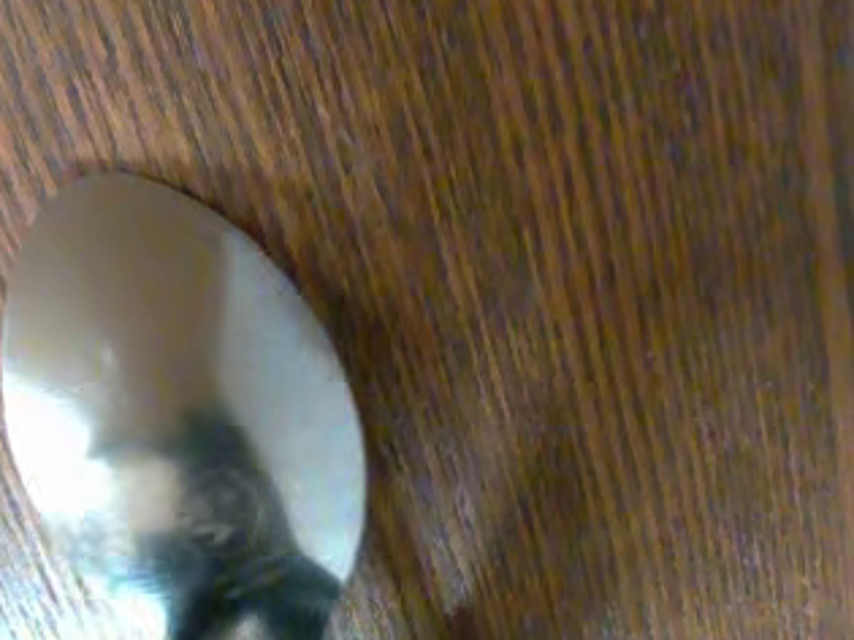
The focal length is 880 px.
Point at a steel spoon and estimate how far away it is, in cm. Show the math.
Location: (188, 459)
Endpoints: (80, 565), (364, 508)
Size in pixels = sqrt((364 - 80)^2 + (565 - 508)^2) = 290 px
Actual size: about 3.0 cm
Depth = focal length * actual size / size in pixels = 880 * 3.0 / 290 = 9.1 cm
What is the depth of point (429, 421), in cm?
8.5
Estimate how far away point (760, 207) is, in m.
0.077
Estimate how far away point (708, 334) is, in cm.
8.1
